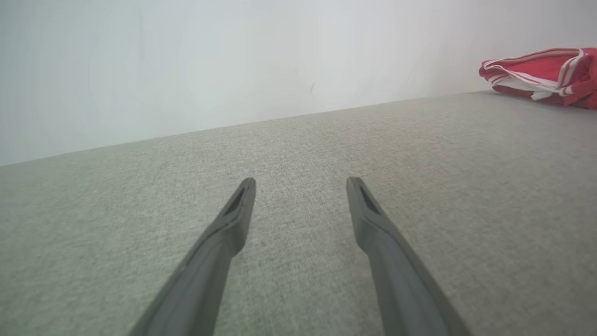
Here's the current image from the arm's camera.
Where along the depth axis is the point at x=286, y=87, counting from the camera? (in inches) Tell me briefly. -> Roughly 18.3 inches.
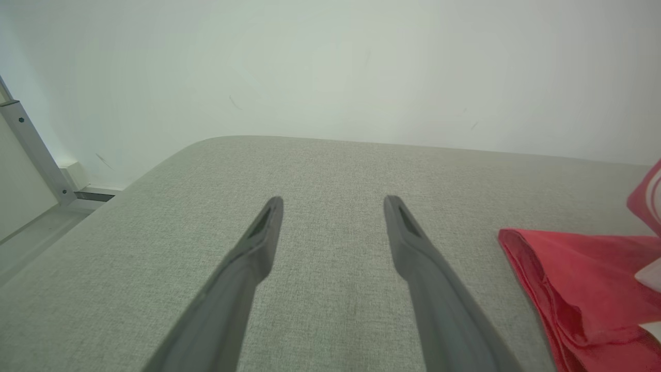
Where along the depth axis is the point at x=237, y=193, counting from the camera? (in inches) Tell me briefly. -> Roughly 12.0 inches.
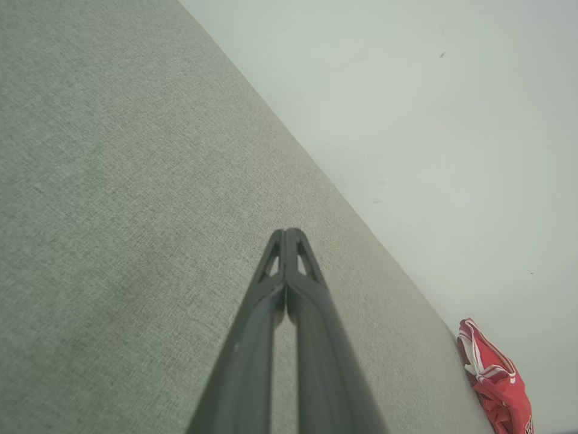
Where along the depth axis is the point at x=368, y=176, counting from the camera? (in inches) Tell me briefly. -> Roughly 25.8 inches.
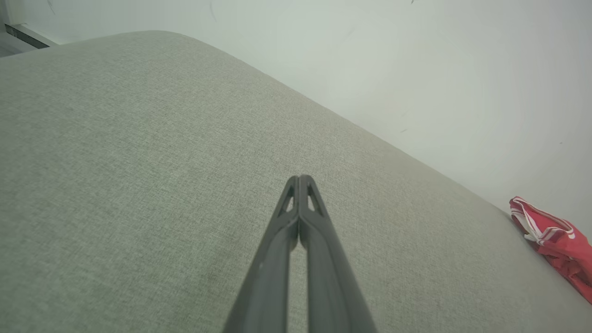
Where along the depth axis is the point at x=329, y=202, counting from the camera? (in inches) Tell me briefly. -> Roughly 9.5 inches.
